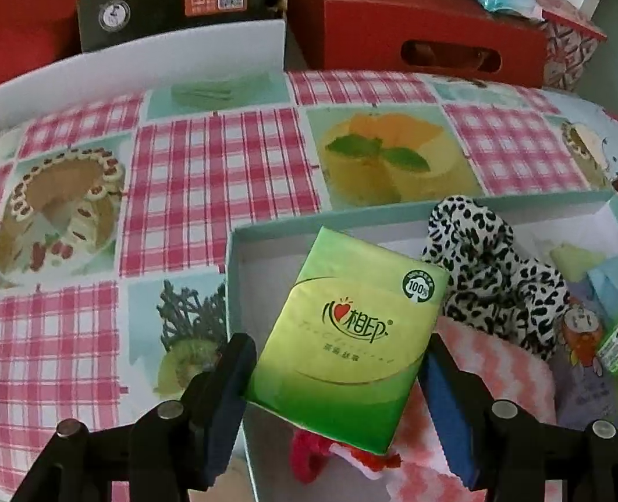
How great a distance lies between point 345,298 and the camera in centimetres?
10.8

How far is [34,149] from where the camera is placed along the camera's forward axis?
22.7cm

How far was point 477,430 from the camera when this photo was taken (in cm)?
6.7

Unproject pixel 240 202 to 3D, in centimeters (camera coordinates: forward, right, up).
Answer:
(21.2, -4.1, 2.9)

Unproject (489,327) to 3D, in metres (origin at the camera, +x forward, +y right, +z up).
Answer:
(0.155, 0.087, -0.037)

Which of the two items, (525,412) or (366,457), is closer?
(525,412)

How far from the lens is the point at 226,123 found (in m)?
0.244

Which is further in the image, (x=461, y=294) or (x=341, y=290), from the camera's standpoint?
(x=461, y=294)

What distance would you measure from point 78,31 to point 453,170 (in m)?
0.371

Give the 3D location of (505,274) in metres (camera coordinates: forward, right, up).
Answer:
(0.163, 0.100, -0.012)

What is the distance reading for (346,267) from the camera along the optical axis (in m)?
0.112

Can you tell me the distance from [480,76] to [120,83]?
41.7 centimetres

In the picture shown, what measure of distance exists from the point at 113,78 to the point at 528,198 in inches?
14.29

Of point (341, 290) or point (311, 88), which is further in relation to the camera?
point (311, 88)

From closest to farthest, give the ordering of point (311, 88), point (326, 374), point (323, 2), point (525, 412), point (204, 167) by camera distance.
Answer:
point (525, 412), point (326, 374), point (204, 167), point (311, 88), point (323, 2)

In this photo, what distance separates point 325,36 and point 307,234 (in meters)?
0.258

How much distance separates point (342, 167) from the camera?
9.05 inches

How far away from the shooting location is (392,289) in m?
0.108

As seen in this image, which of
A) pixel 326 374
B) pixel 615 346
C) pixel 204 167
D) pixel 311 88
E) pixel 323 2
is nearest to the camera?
pixel 326 374

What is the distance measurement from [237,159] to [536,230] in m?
0.211

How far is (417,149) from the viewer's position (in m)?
0.244

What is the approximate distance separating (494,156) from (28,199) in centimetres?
36.2

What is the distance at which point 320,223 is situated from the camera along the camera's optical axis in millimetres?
176
